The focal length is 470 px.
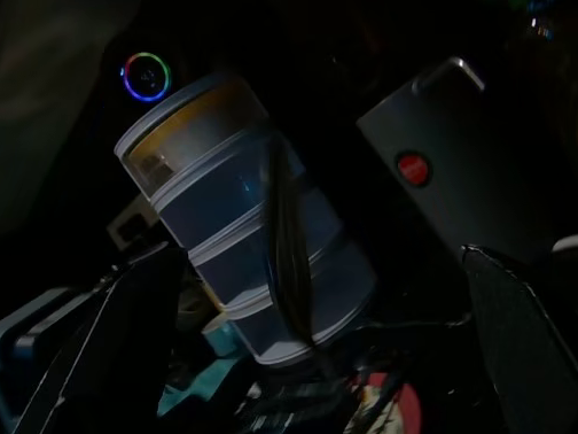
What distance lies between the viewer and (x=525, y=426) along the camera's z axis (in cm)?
8.2

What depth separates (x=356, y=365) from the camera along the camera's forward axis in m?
0.508

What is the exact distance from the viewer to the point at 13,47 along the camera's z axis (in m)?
0.642

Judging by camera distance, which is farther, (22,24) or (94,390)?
(22,24)

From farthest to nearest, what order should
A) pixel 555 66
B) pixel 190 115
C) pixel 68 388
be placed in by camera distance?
pixel 190 115 > pixel 555 66 > pixel 68 388

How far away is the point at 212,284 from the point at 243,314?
0.202ft

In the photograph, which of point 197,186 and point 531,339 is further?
point 197,186

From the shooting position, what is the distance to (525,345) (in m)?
0.082

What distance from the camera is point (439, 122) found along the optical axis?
0.475 metres

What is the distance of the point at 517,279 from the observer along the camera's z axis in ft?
0.286

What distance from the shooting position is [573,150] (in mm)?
476

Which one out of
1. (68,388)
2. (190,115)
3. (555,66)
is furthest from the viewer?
(190,115)

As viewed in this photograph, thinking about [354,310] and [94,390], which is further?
[354,310]

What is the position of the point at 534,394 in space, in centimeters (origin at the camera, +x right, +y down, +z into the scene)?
(4.1, 3.0, 7.9)

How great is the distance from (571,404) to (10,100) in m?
0.886

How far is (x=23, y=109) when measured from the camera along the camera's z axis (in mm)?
801

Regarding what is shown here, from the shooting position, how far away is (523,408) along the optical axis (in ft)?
0.273

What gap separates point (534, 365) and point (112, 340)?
0.231 ft

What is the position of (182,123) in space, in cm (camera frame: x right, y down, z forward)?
(-14.0, -12.5, 60.9)

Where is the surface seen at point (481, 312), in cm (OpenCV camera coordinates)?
(4.1, 2.0, 10.0)

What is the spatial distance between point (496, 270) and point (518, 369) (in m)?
0.019

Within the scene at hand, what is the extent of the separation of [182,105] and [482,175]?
37.7cm
